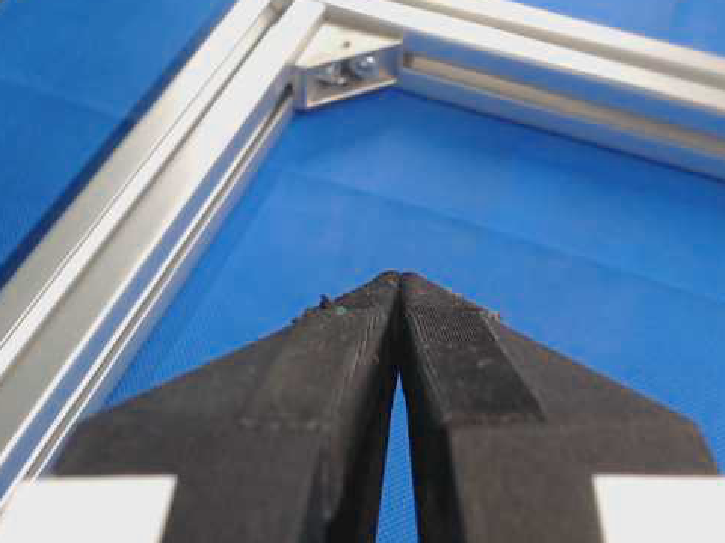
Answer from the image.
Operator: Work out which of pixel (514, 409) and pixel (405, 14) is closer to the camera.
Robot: Pixel (514, 409)
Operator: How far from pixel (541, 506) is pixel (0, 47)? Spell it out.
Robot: Three hundred thirty-seven millimetres
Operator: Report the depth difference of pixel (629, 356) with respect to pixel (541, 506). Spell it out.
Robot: Two hundred twelve millimetres
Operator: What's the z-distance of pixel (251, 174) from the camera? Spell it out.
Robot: Three hundred fifteen millimetres
